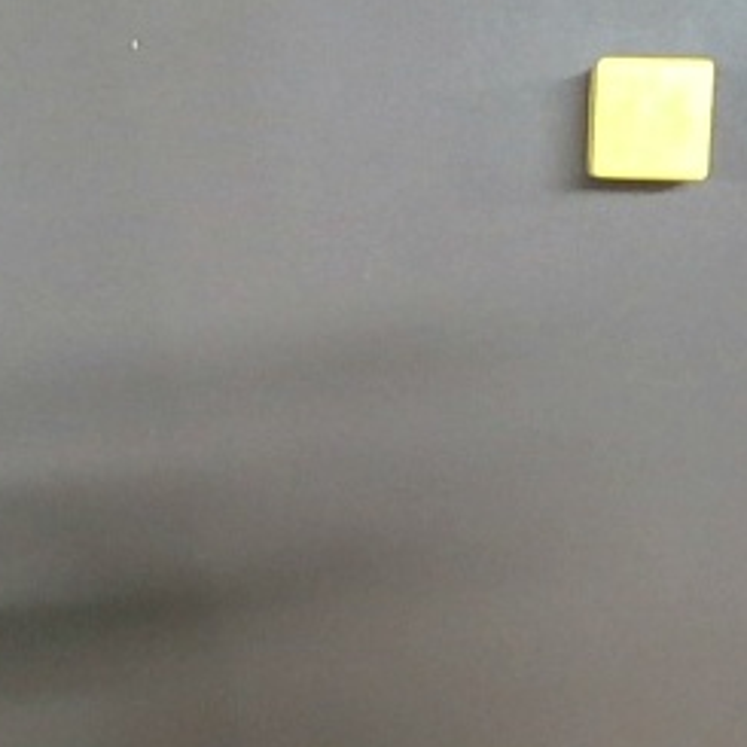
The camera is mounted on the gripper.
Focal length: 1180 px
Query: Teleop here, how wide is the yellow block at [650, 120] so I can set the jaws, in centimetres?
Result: 6
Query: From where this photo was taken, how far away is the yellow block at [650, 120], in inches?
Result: 20
